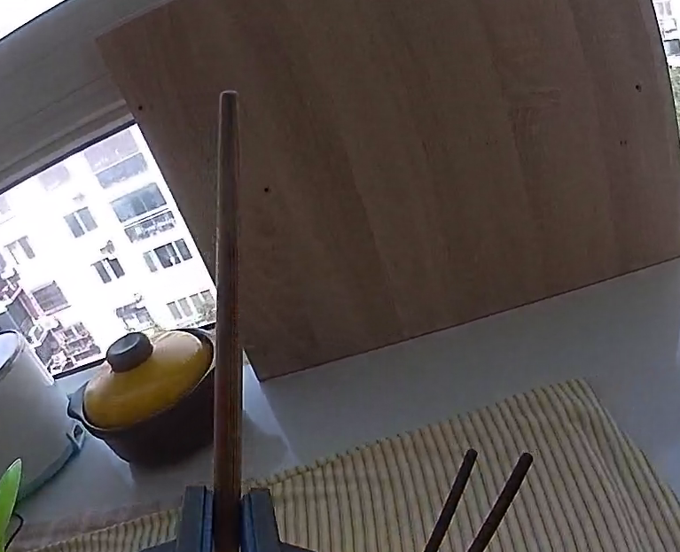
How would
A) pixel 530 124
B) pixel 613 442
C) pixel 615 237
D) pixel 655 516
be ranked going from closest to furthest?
pixel 655 516, pixel 613 442, pixel 530 124, pixel 615 237

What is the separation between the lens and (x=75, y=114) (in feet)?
1.64

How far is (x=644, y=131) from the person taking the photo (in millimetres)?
522

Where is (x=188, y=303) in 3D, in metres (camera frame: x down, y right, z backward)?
(0.035, -0.196, -0.690)

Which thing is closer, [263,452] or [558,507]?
[558,507]

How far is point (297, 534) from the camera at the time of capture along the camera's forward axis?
15.89 inches

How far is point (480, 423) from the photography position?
0.45 metres

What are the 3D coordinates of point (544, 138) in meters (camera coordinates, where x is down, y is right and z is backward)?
(-0.143, 0.214, -0.522)

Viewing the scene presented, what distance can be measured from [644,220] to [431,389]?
1.068 ft

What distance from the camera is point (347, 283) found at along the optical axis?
0.57 m

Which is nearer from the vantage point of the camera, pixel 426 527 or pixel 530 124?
pixel 426 527

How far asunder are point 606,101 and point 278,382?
1.573ft

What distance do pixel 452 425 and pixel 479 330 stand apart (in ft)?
0.48

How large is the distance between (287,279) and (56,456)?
1.136 ft

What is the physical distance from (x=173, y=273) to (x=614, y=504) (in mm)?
556

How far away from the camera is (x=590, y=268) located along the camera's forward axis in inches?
22.95

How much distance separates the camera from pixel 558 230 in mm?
562

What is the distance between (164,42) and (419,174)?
10.69 inches

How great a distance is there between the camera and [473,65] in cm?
48.9

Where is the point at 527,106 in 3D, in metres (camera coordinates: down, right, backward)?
(-0.171, 0.193, -0.508)

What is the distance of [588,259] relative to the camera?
57.8 centimetres

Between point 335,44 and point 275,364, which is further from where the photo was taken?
point 275,364

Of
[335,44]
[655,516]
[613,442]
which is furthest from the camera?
[335,44]
